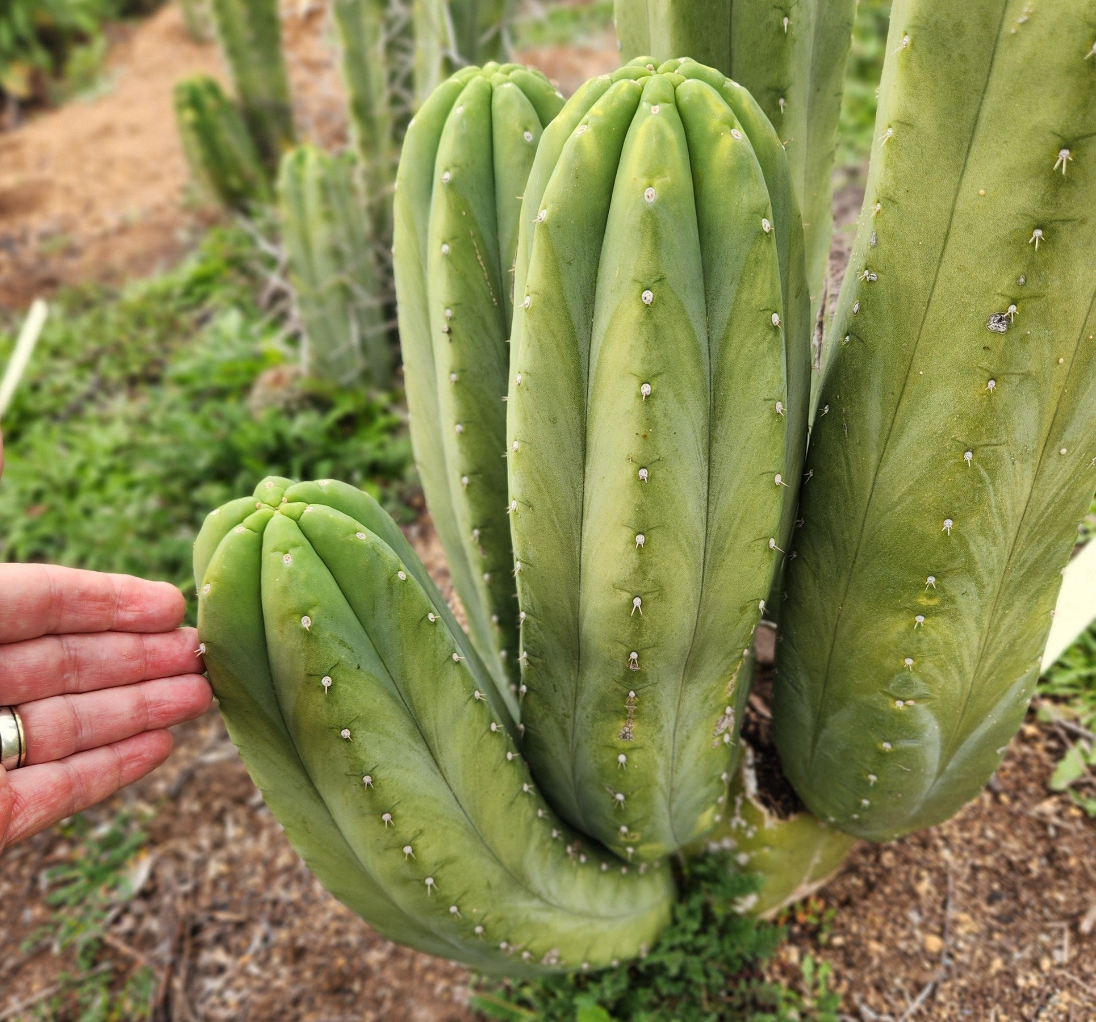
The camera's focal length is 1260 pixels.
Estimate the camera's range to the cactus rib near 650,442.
42.3 cm.
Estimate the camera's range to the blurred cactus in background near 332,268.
99.2 cm.
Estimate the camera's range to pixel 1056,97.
39.4 cm.
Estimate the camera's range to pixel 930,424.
44.2 cm.
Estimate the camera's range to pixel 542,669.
49.4 cm.
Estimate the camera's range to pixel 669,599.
45.0 cm.
